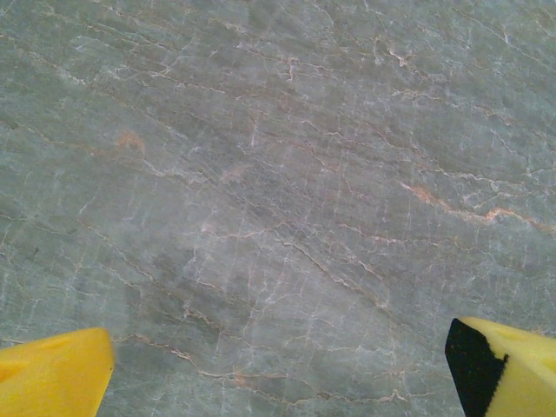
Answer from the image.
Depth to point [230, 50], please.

Approx. 26.9 cm

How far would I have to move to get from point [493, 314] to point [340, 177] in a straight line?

Approx. 18.3 cm

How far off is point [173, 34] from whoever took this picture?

Approx. 25.9 cm

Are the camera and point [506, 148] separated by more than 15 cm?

Yes

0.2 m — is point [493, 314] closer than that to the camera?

No

